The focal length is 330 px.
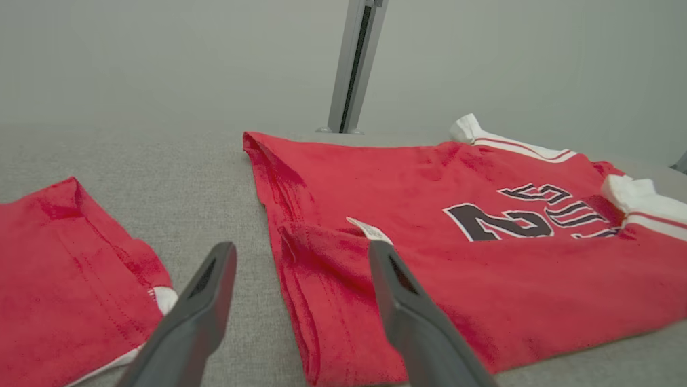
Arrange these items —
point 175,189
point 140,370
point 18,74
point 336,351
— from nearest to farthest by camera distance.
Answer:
1. point 140,370
2. point 336,351
3. point 175,189
4. point 18,74

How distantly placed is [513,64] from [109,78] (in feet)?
2.57

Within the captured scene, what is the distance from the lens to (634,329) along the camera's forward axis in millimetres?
194

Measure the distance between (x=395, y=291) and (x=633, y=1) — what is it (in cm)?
93.5

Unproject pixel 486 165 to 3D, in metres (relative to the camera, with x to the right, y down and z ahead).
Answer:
(0.139, -0.027, 0.343)

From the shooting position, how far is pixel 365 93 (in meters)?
0.71

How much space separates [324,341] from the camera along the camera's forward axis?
0.14m

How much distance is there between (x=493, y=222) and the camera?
262 millimetres

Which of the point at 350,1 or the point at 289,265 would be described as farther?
the point at 350,1

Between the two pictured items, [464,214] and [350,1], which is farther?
[350,1]

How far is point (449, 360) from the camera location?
65 mm

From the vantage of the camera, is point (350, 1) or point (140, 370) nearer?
point (140, 370)

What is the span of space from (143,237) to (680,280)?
34.8 cm

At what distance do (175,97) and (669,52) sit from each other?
1.06 meters

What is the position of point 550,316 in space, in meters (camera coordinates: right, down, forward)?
(0.110, 0.066, 0.180)

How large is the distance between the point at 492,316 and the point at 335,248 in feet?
0.28

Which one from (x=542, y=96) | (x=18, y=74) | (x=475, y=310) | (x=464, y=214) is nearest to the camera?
(x=475, y=310)

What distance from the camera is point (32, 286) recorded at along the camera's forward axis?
0.13 metres

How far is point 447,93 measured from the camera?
744 mm

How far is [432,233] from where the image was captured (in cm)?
23.7

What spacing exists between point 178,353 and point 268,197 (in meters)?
0.18

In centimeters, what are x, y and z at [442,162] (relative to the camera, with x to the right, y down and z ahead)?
(9.6, -3.0, 33.9)

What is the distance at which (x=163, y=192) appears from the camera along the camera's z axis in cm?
22.9
